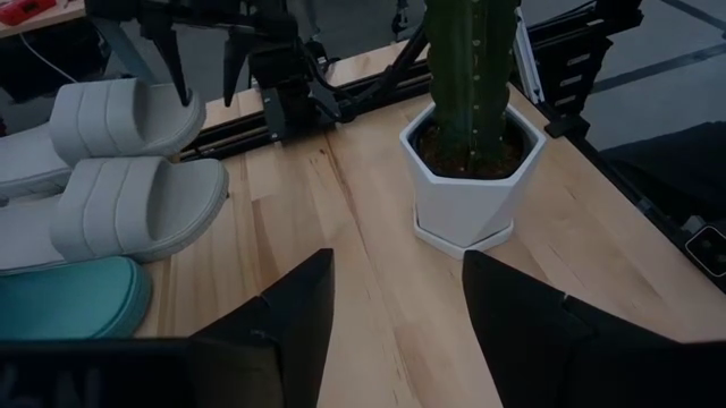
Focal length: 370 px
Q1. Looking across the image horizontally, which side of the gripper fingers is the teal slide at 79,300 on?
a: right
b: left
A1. b: left

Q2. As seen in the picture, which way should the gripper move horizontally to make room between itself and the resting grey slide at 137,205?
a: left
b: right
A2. b: right

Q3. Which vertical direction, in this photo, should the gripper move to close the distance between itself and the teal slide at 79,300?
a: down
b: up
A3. a: down

